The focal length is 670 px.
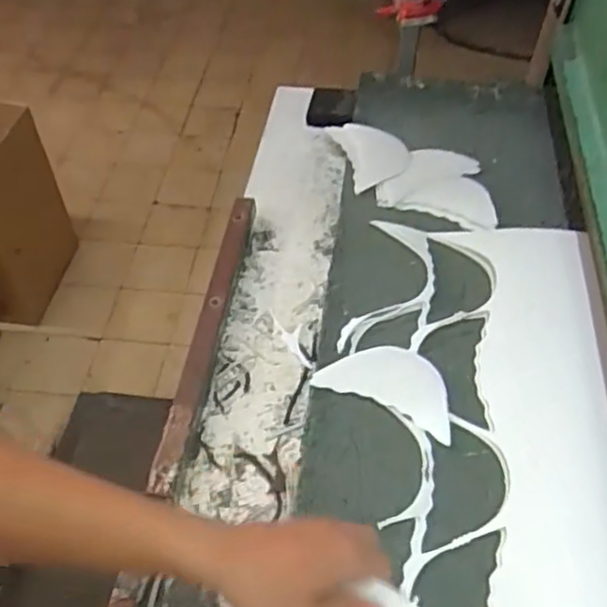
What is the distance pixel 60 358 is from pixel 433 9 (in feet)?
4.86

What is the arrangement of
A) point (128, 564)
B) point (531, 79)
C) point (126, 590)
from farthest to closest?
point (531, 79) > point (126, 590) > point (128, 564)

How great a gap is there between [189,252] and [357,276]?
160.9 cm

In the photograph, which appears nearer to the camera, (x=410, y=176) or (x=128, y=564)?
(x=128, y=564)

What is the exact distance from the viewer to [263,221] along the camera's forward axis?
0.82 metres

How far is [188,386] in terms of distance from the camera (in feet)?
2.12

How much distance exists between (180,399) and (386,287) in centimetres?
24.1

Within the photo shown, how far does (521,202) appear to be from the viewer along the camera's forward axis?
802 millimetres

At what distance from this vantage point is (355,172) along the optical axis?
0.85 meters

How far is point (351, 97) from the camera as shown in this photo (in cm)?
94.3

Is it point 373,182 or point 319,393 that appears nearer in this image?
point 319,393

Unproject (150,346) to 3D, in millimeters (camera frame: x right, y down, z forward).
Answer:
(-457, 129, 1999)

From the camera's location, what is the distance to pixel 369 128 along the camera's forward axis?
35.41 inches

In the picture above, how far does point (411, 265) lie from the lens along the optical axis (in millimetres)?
728

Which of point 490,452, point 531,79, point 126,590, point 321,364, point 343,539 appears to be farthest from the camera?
point 531,79

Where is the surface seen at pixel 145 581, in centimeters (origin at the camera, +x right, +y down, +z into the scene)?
(-12.5, 22.0, 52.5)

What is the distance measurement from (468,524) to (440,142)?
51.2 cm

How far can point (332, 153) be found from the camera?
0.91 meters

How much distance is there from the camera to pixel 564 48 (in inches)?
33.93

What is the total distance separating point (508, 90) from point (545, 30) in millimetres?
111

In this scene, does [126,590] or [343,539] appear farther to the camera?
[126,590]

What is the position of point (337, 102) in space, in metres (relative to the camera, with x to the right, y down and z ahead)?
(0.047, -0.280, 0.944)

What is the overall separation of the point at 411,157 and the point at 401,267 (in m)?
0.20
